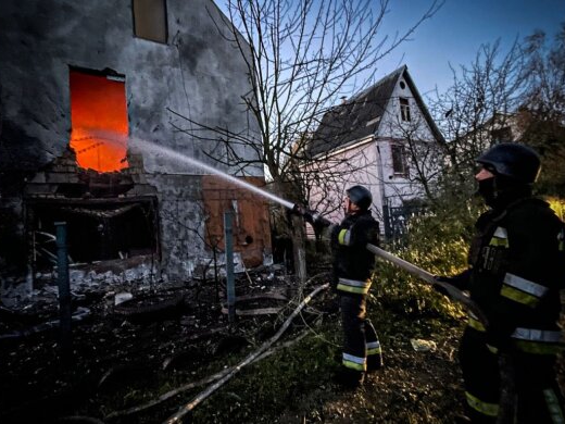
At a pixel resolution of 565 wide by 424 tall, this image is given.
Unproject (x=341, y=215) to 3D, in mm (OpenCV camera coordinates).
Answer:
(3093, 205, 15156)

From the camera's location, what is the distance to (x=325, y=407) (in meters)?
2.68

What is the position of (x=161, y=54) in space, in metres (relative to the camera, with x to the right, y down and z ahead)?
(-3.83, -4.94, 8.75)

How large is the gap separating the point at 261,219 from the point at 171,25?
691 cm

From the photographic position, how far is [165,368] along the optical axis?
3401mm

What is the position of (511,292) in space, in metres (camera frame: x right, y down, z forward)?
(1.40, 0.50, 1.81)

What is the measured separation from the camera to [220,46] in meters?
9.75

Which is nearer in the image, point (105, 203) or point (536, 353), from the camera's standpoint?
point (536, 353)

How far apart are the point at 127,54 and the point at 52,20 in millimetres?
1841

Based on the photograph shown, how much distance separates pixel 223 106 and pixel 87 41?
13.5 feet

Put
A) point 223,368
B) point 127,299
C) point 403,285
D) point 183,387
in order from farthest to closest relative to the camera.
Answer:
point 127,299, point 403,285, point 223,368, point 183,387

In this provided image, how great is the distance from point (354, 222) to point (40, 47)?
921 centimetres

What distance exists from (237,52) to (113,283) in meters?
8.54

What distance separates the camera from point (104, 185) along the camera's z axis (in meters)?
7.54

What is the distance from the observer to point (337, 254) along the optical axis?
3.19m

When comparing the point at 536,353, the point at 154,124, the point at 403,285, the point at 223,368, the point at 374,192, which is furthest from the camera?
the point at 374,192

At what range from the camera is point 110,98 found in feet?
38.7

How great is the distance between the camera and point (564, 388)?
2.86m

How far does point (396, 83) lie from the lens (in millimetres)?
15329

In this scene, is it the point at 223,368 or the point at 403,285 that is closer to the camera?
the point at 223,368

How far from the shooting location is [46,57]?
7.12 m

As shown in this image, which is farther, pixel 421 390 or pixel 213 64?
pixel 213 64

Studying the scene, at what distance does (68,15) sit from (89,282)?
724 cm
